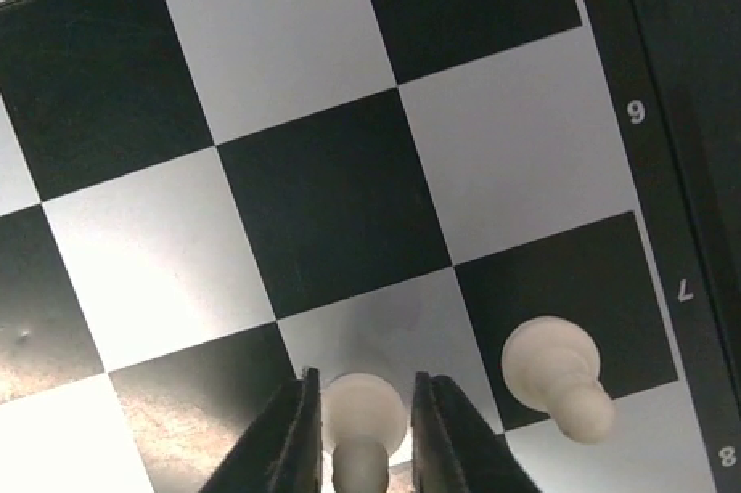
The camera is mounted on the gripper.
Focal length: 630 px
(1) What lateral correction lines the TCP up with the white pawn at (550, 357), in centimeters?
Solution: right: 2.9 cm
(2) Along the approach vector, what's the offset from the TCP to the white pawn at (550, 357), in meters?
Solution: 0.007 m
